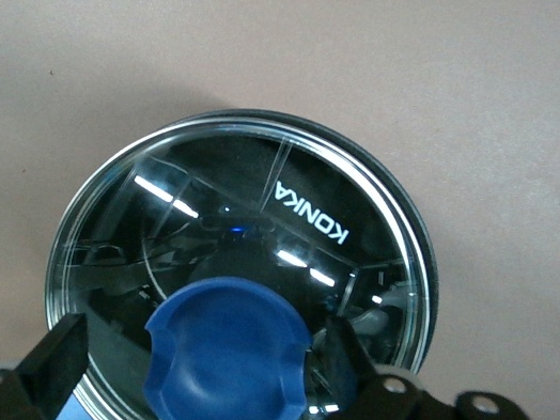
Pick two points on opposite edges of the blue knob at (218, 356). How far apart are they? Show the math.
True span ≈ 5.2 cm
Endpoints: (151, 356), (305, 356)
Span in the image = 305 - 151 = 154 px
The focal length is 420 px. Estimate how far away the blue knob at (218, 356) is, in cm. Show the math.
Depth = focal length × true span / span in the image = 420 × 5.2 / 154 = 14.2 cm
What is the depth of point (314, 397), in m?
0.18
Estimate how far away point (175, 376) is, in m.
0.14
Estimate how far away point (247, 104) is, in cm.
25.2
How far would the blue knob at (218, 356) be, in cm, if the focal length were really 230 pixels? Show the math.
Depth = focal length × true span / span in the image = 230 × 5.2 / 154 = 7.8 cm
